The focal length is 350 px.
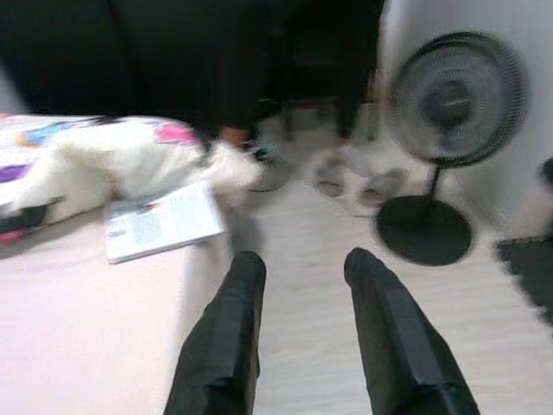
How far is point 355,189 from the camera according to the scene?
4.584ft

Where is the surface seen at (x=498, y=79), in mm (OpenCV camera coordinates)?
(556, -316, 887)

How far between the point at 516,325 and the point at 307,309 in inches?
21.71

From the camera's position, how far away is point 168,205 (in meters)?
0.705

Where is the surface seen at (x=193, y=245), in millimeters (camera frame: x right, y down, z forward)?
(-158, 73, 654)

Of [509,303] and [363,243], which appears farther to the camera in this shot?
[363,243]

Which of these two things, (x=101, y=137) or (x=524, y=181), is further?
(x=524, y=181)

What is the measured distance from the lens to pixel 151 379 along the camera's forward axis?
469mm

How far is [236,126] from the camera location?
987mm

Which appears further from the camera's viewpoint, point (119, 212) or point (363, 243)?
point (363, 243)

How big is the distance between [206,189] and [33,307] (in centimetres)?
35.7

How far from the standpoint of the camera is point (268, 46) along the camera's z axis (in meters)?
0.887

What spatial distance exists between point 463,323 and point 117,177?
36.07 inches

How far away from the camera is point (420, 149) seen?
0.949 metres

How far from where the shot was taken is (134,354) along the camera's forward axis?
492 mm

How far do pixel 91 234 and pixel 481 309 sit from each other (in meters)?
0.989

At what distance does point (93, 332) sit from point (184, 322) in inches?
5.10

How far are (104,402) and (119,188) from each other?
0.370 metres

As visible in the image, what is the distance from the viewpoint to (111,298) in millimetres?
563

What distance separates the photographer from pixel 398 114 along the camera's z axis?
93.4cm

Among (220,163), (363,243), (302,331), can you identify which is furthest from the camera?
(363,243)

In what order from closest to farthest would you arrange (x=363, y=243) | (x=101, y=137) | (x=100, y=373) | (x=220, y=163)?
(x=100, y=373)
(x=101, y=137)
(x=220, y=163)
(x=363, y=243)

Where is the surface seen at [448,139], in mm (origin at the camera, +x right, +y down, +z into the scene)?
(453, -175, 939)
